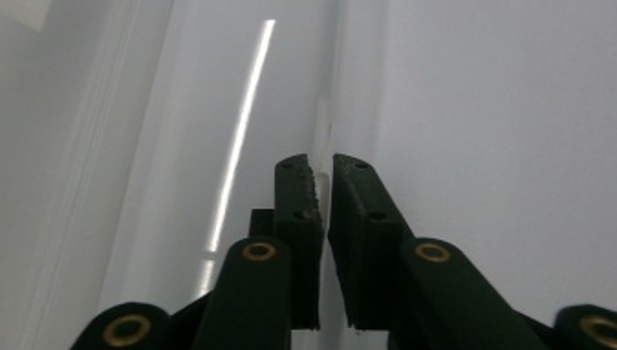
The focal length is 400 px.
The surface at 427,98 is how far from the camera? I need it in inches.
approx. 5.4 inches
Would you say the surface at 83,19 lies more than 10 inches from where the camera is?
no
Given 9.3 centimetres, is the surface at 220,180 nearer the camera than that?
no
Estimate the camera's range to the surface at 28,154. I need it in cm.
approx. 13.4 centimetres
